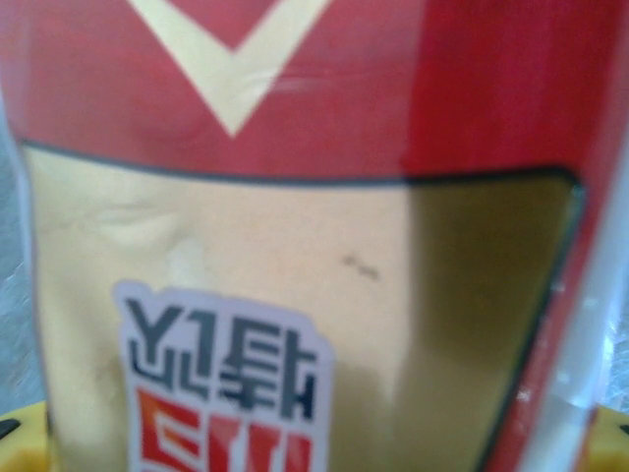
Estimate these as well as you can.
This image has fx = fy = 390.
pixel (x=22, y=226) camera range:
0.182 metres
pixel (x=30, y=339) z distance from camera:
0.180 metres
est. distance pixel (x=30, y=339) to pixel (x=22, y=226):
0.054 metres
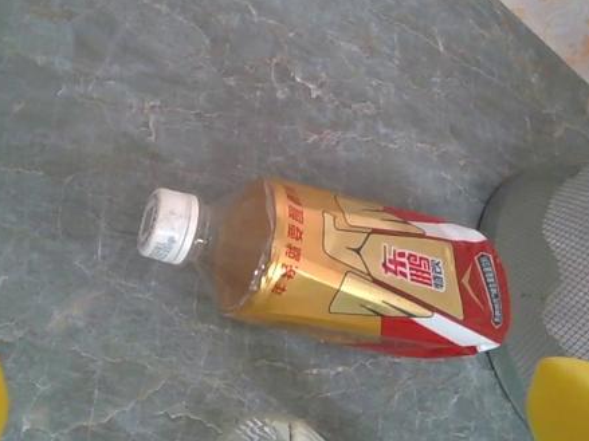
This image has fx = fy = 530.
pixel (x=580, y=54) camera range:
0.491 metres
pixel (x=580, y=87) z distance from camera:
0.498 metres
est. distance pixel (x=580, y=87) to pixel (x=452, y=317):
0.355 metres
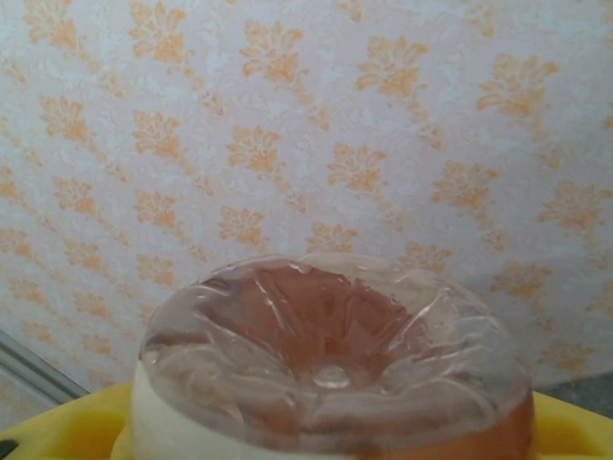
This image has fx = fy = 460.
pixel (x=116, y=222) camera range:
0.519 metres
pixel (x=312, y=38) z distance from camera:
0.346 metres
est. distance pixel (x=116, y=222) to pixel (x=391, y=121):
0.325 metres
